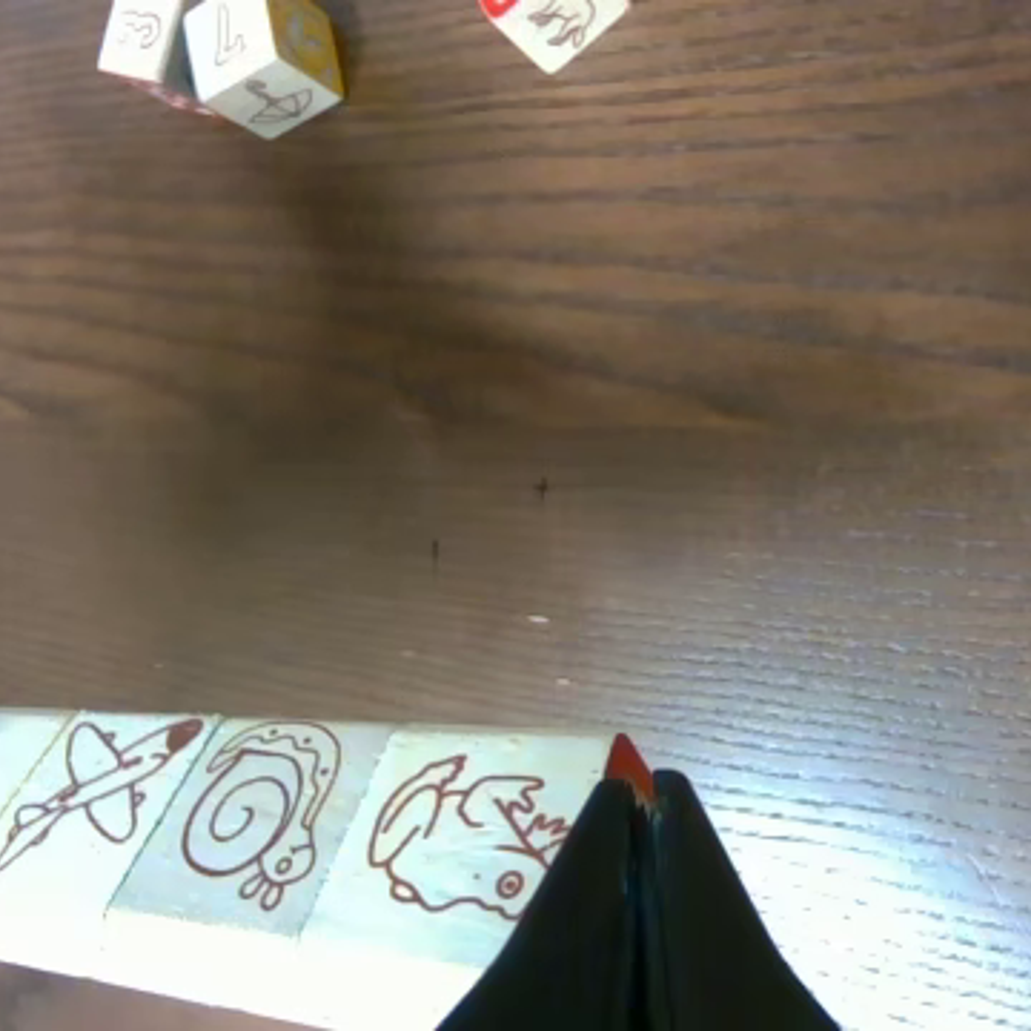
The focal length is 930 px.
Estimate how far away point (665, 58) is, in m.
0.236
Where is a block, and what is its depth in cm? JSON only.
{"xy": [264, 47], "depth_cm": 25.4}
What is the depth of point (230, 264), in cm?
29.6
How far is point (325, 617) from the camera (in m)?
0.277
